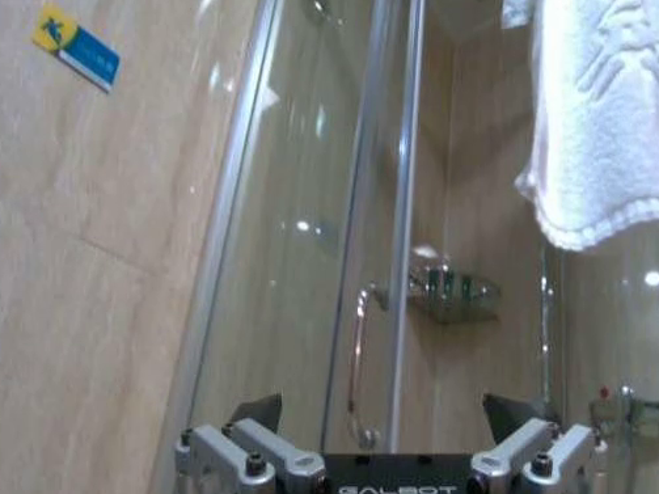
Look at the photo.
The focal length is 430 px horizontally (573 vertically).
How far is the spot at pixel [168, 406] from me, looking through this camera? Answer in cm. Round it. 74 centimetres
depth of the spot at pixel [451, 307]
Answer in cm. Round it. 131 centimetres
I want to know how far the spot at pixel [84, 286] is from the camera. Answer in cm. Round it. 70 centimetres
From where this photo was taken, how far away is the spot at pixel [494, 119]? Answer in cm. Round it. 149 centimetres
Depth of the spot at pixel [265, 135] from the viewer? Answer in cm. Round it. 96 centimetres
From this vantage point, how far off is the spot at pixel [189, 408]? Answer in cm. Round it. 73 centimetres
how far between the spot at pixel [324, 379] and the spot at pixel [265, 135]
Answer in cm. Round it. 54 centimetres
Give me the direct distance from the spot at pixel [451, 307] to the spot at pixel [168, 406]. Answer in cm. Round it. 87 centimetres
